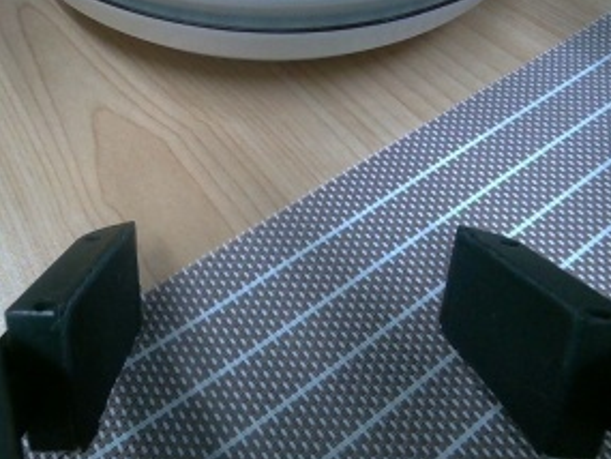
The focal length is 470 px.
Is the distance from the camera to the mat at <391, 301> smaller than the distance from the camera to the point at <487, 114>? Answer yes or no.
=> yes
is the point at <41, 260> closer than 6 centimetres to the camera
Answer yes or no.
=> no
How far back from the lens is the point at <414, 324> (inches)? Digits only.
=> 4.2
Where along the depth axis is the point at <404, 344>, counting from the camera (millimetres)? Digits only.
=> 105
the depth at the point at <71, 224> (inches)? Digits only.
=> 4.4
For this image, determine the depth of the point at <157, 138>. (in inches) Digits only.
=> 5.0
